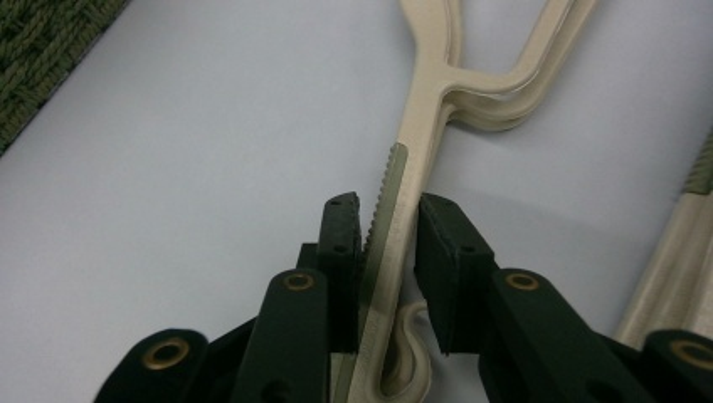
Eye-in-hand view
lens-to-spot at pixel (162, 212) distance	149 millimetres
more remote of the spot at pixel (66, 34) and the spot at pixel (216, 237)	the spot at pixel (66, 34)
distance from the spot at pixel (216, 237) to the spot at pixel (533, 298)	112 millimetres
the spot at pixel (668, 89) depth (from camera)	106 millimetres
